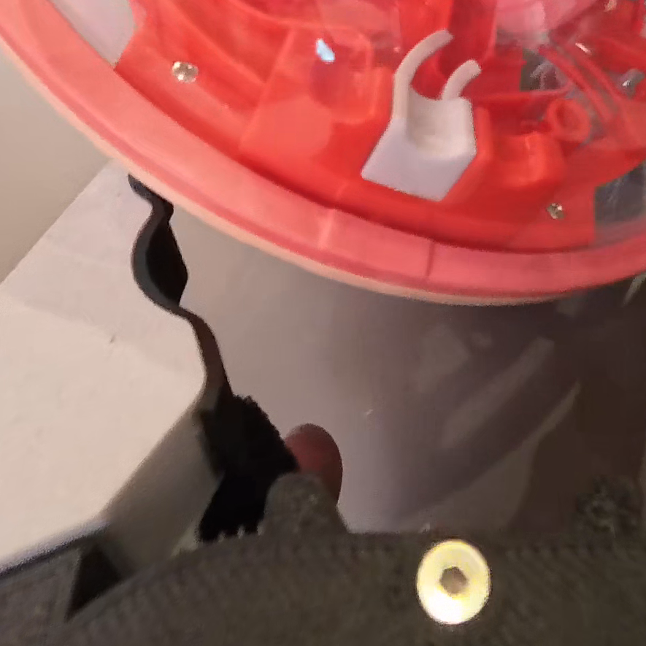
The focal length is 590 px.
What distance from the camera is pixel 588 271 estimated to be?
0.089m

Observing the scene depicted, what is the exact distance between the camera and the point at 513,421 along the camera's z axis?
0.165 meters

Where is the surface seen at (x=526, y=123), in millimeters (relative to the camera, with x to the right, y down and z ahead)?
(23, -23, 61)

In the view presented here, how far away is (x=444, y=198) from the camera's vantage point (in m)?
0.066

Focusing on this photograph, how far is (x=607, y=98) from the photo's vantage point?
0.059 meters

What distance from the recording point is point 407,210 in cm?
6.7

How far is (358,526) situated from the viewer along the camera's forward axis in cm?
17.3

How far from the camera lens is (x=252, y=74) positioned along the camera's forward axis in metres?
0.062

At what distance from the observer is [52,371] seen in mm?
85

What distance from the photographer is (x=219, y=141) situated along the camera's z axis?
0.077 metres
